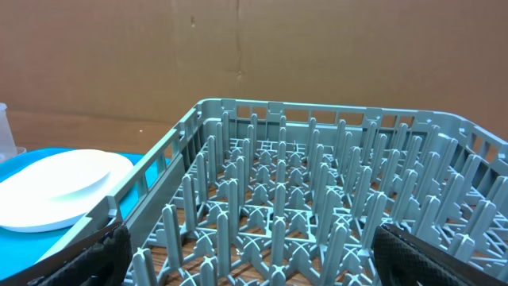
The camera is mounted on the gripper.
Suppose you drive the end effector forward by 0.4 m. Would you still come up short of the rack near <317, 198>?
no
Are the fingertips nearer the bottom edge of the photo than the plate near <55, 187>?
yes
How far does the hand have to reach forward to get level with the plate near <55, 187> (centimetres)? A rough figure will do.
20 cm
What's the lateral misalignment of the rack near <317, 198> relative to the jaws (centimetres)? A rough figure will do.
right by 9 cm
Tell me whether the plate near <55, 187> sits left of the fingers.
yes
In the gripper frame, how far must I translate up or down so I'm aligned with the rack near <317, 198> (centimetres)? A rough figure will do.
down by 14 cm
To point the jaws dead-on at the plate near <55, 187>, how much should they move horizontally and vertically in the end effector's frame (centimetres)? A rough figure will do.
left by 25 cm, down by 12 cm
